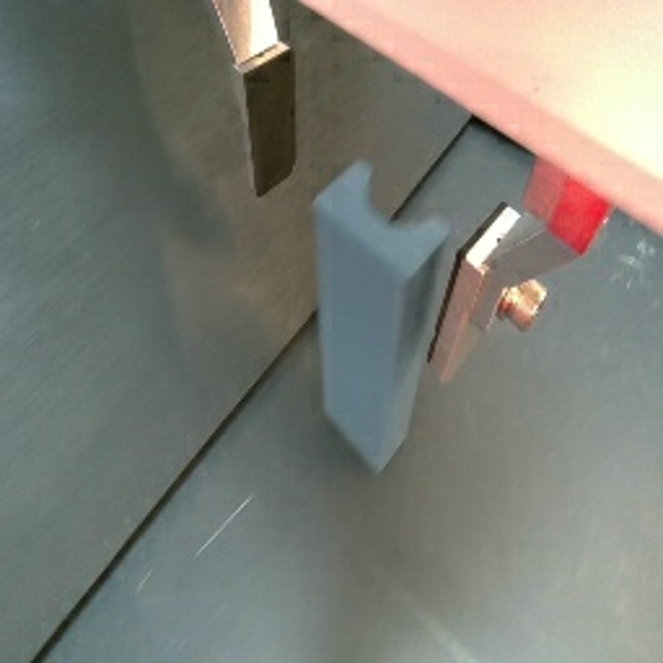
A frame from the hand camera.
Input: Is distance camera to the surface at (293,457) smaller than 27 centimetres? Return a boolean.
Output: true
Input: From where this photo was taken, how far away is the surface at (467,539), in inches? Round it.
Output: 7
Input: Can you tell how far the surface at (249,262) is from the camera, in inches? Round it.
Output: 8
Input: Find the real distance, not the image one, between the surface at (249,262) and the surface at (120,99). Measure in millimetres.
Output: 78
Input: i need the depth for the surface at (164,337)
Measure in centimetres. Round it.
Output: 18
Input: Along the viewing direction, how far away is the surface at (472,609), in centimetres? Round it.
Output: 16
